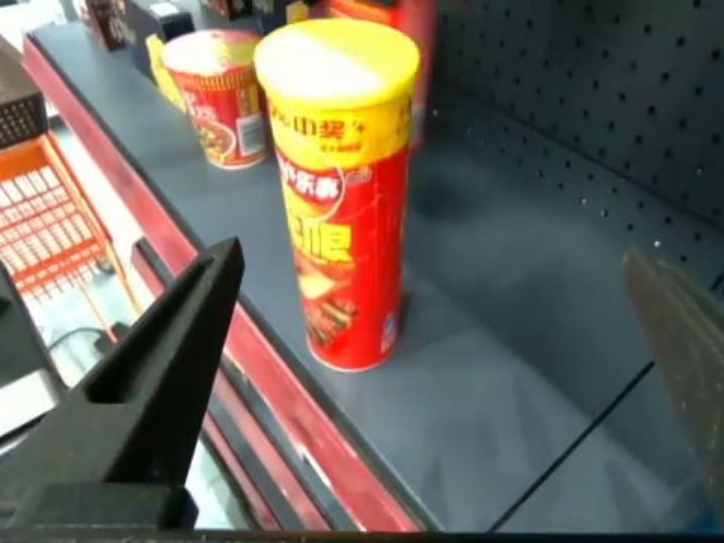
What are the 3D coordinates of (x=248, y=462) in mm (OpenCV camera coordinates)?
(-235, 399, 1051)

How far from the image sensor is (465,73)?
50.6 centimetres

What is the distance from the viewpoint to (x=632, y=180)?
0.40 metres

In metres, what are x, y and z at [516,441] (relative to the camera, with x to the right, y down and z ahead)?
(0.103, 0.112, 0.320)

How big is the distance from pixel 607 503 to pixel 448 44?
0.44m

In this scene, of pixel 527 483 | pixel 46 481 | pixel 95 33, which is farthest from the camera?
pixel 95 33

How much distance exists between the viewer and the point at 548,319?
0.38 meters

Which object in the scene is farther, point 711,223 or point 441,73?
point 441,73

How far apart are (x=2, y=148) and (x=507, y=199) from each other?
775mm

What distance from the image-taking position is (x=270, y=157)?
0.51 metres

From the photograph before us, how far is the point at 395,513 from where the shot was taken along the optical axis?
29.5 centimetres

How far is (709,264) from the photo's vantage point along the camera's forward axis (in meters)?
0.37

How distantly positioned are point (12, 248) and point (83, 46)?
1.935ft

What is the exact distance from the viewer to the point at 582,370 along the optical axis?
347mm

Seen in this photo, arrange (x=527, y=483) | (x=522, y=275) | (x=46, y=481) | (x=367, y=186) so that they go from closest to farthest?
1. (x=46, y=481)
2. (x=367, y=186)
3. (x=527, y=483)
4. (x=522, y=275)

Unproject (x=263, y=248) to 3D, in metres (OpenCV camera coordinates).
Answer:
(-0.084, -0.020, 0.435)

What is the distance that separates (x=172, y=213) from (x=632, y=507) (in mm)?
438

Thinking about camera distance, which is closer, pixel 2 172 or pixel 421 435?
pixel 421 435

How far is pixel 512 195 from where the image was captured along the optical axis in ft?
1.55

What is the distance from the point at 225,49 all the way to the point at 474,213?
10.88 inches

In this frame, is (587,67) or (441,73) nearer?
(587,67)

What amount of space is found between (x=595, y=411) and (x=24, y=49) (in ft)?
2.90

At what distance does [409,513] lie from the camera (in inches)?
11.56
